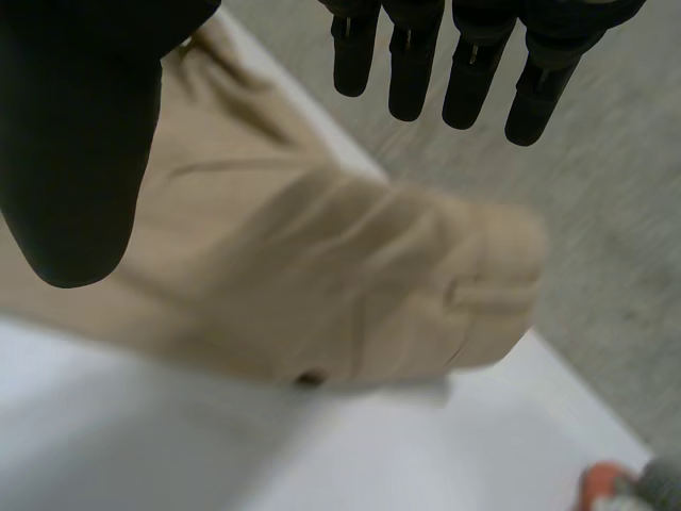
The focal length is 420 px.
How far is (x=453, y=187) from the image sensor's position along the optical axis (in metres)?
0.653

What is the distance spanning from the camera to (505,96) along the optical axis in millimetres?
581

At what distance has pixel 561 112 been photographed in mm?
540
